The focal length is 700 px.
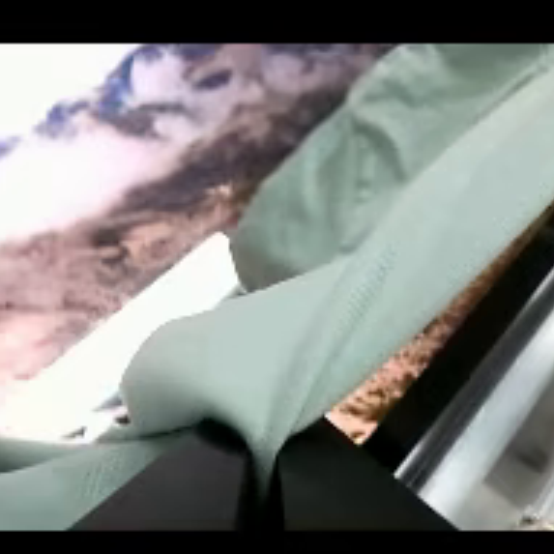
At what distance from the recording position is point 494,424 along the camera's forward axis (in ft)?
2.213

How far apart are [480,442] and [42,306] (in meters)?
0.422

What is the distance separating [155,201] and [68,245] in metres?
0.094

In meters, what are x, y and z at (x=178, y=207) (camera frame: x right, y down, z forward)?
(-0.095, -0.067, 0.671)

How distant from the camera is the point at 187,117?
71.7cm

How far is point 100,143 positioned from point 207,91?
5.20 inches

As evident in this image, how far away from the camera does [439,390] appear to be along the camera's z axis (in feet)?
2.208

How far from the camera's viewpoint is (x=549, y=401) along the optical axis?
0.704 m

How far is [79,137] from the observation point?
675mm

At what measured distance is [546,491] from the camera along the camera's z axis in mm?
646

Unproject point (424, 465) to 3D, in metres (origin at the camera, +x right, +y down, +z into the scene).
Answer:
(0.136, 0.173, 0.638)

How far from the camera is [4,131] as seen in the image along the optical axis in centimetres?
65.6

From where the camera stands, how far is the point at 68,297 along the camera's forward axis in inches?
23.73

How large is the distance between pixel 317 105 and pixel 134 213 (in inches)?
9.72

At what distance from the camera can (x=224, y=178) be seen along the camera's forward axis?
2.297ft

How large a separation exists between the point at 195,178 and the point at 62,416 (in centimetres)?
26.4

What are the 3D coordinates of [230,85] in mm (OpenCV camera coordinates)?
(-50, -204, 748)

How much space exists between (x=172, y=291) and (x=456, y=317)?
0.290 metres
